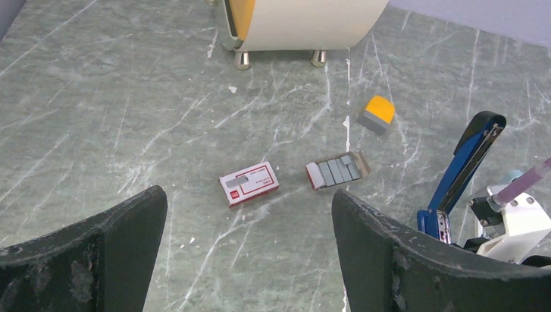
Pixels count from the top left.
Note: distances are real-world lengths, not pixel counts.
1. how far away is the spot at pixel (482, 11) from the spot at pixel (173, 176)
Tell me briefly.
About 64.8 cm.
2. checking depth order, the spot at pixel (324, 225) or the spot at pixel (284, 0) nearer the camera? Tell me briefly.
Looks like the spot at pixel (284, 0).
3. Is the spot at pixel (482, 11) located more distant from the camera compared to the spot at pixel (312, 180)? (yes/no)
yes
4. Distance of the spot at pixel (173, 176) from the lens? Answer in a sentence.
It's about 40.8 cm away.
